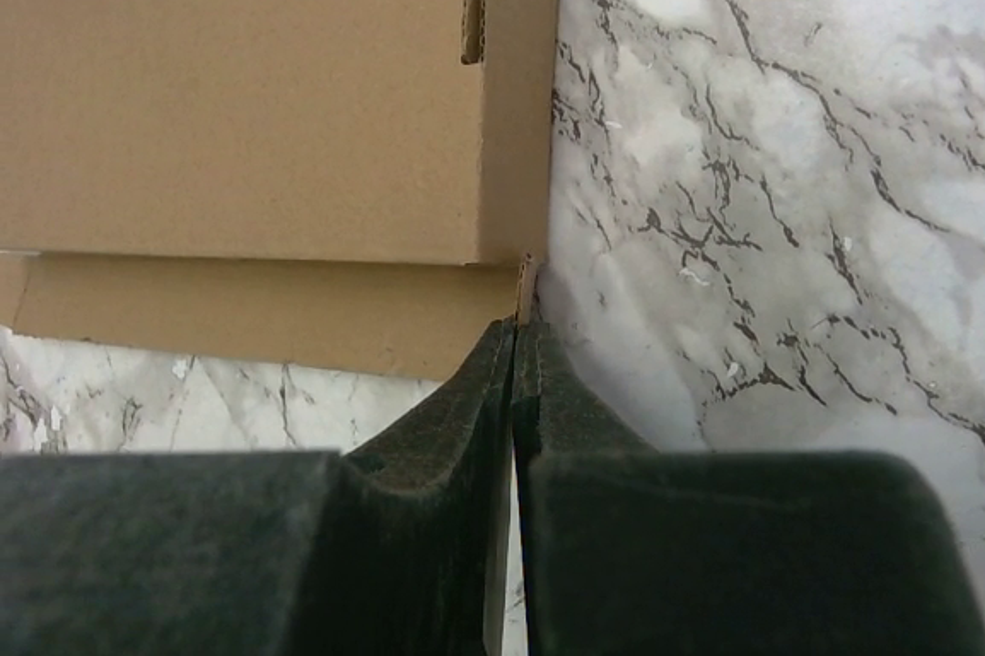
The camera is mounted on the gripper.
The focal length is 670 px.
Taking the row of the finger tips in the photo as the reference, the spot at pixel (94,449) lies below it.
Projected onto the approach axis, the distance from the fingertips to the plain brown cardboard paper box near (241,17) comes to 64 mm.
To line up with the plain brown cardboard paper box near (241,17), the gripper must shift left.
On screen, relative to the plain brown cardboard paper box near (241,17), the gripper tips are lower.
